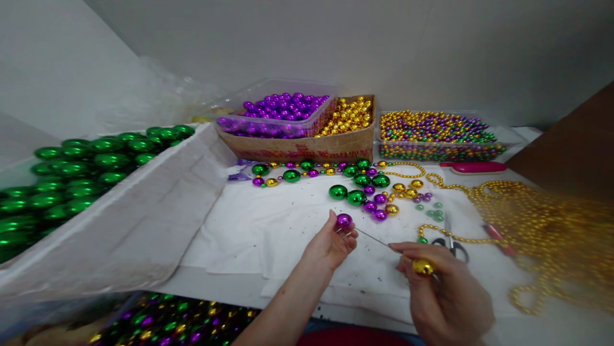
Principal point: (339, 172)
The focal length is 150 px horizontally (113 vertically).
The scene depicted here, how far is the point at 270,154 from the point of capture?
0.56m

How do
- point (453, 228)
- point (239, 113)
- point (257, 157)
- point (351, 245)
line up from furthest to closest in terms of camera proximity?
1. point (239, 113)
2. point (257, 157)
3. point (453, 228)
4. point (351, 245)

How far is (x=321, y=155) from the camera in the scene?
1.774 ft

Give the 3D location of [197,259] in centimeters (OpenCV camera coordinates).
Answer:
(-31.9, 25.9, 34.7)

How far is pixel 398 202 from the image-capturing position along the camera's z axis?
44.3 cm

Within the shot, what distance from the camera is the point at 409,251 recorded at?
0.508ft

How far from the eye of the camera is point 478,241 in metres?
0.34

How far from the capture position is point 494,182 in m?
0.48

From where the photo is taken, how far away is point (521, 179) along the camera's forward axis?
0.48 meters

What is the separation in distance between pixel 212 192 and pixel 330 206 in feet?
1.20

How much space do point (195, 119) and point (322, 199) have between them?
721 mm

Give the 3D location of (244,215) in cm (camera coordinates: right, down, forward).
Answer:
(-27.1, 16.2, 44.0)

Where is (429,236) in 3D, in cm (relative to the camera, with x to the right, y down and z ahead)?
(20.9, 19.5, 35.6)

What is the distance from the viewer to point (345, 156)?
537 mm

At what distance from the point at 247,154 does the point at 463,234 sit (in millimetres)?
745

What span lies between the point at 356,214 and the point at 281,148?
0.36 m

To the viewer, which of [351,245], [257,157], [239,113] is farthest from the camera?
[239,113]

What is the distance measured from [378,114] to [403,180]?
432 mm

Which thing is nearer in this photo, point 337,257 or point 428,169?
point 337,257

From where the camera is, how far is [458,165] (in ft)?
1.77

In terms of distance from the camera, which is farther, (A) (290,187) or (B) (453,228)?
(A) (290,187)

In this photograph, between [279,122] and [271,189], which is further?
[271,189]

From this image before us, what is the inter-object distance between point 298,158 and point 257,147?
14.4 cm
